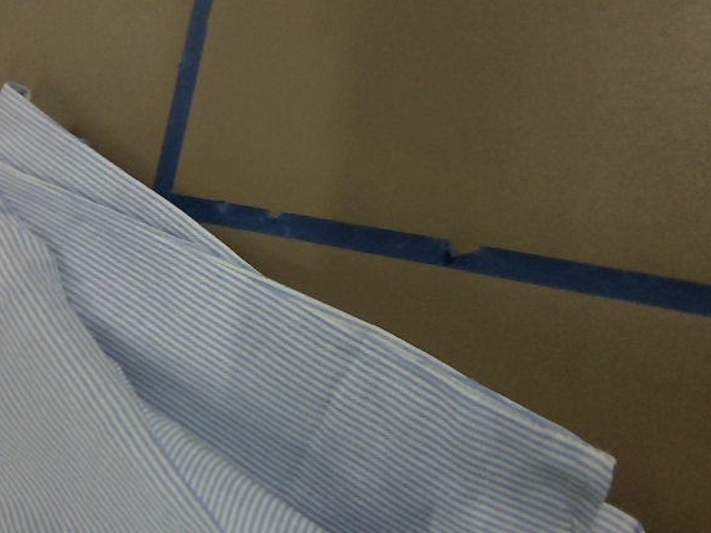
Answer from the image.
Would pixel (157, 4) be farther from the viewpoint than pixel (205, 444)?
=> Yes.
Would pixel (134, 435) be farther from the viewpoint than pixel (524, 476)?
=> Yes.
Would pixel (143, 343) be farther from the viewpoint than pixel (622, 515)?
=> Yes.
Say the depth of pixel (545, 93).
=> 19.7 cm.
